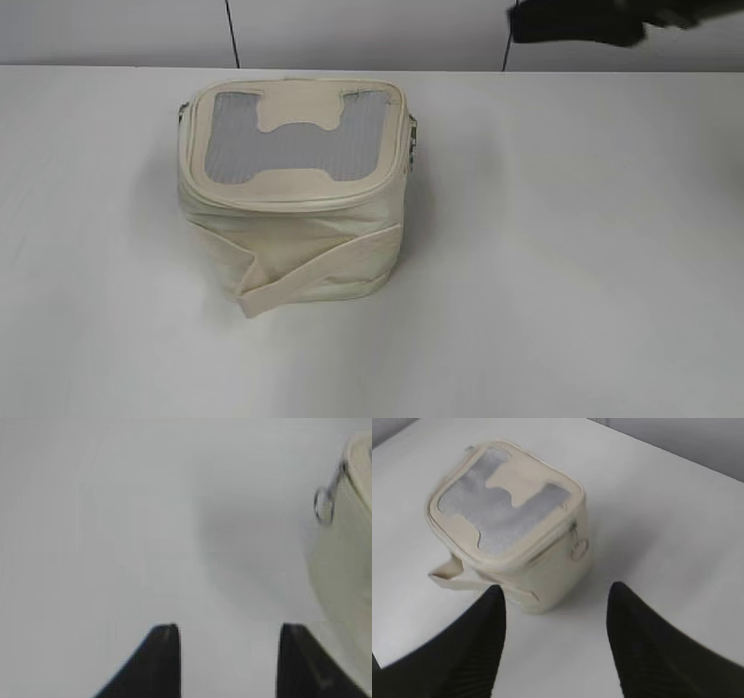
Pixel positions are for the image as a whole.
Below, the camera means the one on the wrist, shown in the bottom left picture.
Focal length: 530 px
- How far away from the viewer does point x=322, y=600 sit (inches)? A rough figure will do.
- 18 in
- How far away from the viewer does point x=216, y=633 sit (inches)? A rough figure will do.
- 18 in
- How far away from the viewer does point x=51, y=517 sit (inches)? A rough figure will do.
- 21 in
